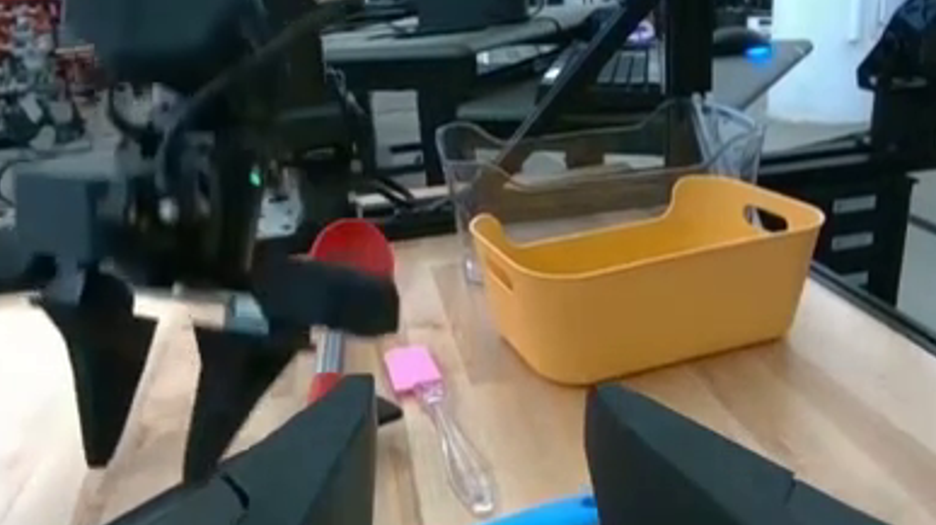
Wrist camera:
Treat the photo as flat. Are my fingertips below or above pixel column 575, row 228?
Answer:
Below.
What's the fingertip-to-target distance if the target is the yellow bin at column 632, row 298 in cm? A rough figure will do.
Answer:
37 cm.
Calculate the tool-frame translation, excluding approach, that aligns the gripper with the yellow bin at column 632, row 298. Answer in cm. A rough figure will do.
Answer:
Right: 12 cm, down: 12 cm.
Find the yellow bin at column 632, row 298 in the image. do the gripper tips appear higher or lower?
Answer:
Lower.
